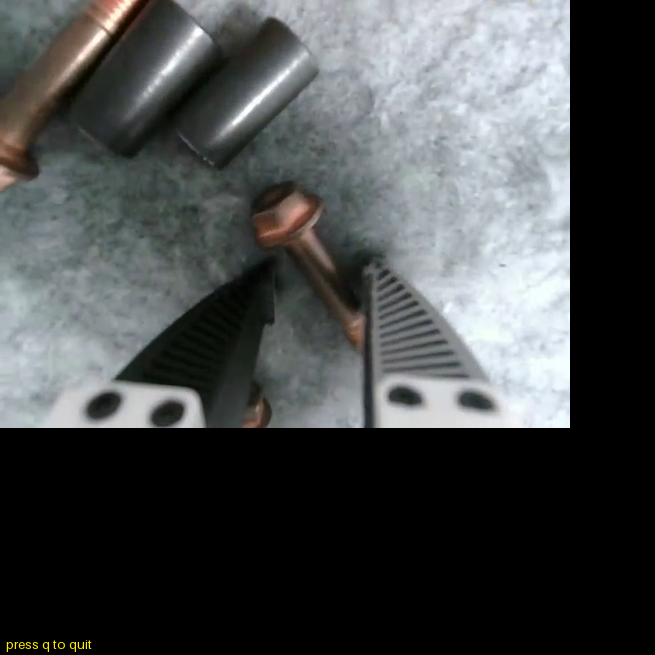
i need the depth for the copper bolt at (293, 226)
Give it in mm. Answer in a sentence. It's roughly 104 millimetres from the lens.
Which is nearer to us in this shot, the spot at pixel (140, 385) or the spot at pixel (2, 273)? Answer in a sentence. That would be the spot at pixel (140, 385).
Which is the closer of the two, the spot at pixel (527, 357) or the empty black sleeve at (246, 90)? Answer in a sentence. That would be the empty black sleeve at (246, 90).
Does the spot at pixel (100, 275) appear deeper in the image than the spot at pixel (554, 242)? No.
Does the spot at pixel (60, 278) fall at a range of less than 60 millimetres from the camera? No.
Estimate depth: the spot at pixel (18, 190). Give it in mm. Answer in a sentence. That's 100 millimetres.
